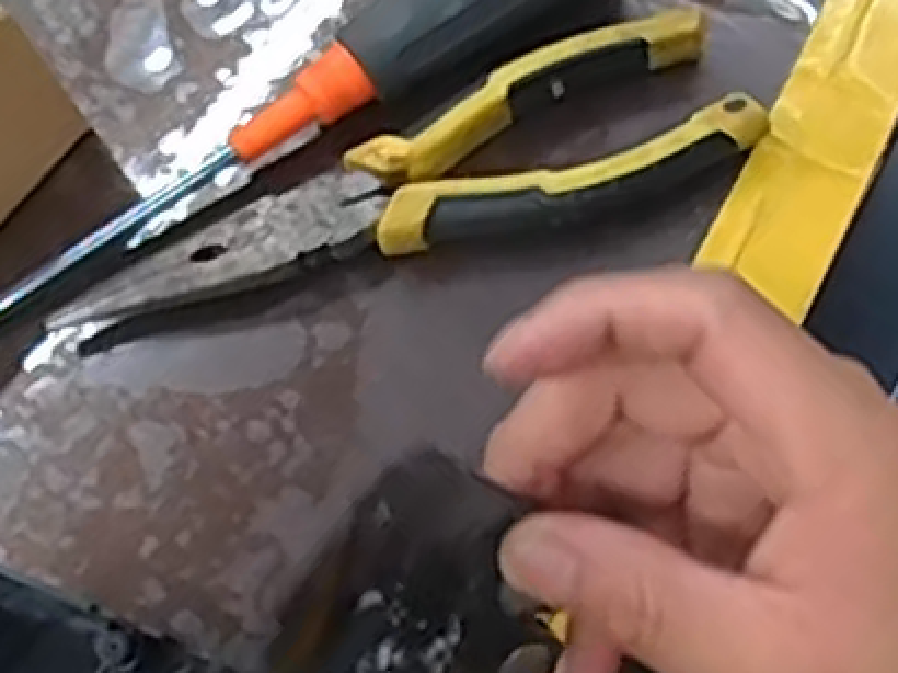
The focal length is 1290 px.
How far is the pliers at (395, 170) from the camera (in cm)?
35.9
